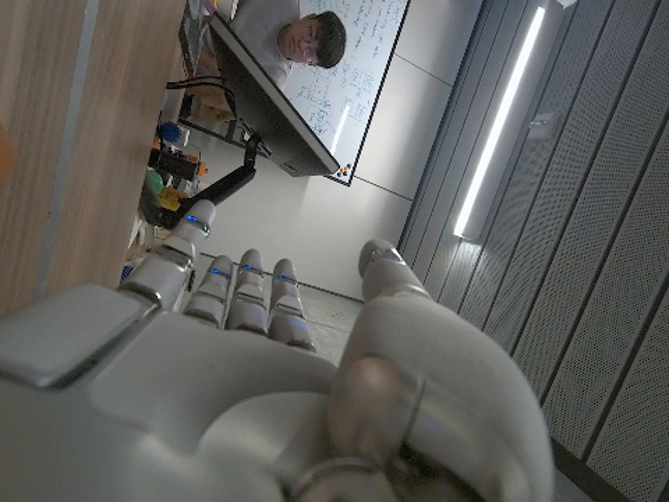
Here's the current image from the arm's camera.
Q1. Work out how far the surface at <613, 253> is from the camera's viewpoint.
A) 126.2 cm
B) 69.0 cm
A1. A)

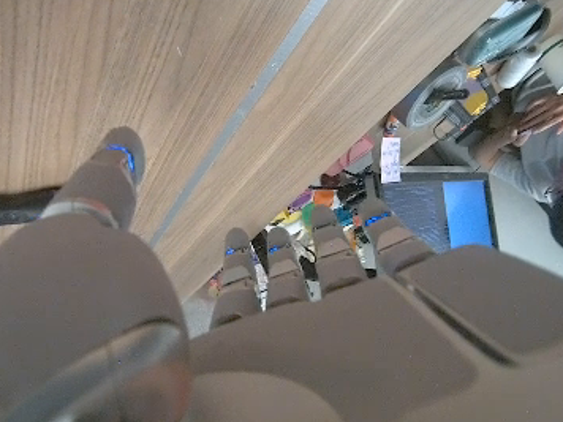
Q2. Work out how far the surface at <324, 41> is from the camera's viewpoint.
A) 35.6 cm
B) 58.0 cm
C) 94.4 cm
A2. A)

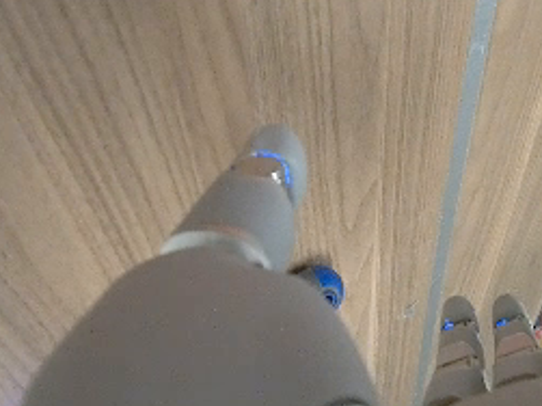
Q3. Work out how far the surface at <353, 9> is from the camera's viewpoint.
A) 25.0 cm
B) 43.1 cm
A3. A)

